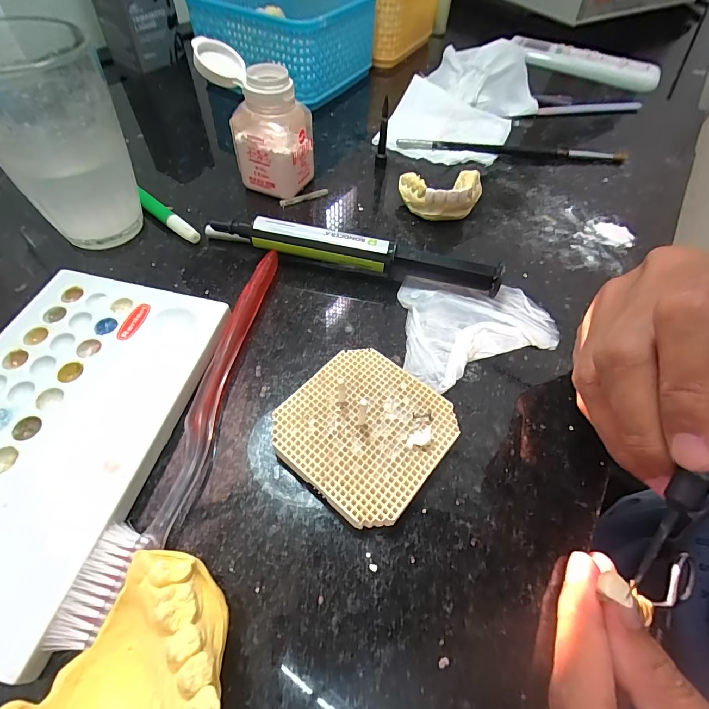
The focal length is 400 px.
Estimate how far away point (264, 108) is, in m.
0.238
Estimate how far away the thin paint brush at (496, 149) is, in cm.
32.3
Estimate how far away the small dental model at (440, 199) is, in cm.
26.5
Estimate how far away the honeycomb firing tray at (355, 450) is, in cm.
17.2
